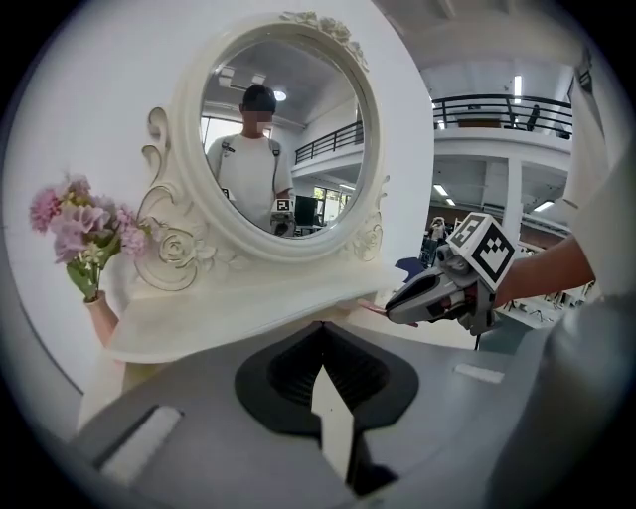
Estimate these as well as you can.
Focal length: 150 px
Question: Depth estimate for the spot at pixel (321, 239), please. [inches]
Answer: 14.8 in

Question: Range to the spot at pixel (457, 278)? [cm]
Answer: 15.2 cm

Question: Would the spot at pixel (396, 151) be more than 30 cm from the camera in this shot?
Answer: Yes

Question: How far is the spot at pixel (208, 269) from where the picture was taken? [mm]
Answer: 238 mm

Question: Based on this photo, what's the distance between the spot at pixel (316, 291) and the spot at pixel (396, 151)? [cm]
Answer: 56.8 cm

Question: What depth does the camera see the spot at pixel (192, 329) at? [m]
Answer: 0.164 m

